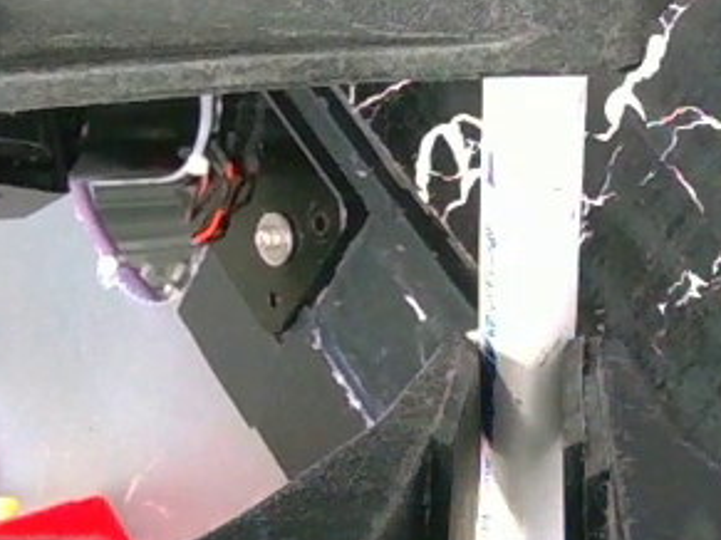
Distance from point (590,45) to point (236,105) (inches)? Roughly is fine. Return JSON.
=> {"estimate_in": 13}
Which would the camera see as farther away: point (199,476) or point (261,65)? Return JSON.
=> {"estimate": "point (199,476)"}
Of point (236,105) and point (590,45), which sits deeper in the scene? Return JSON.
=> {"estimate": "point (236,105)"}
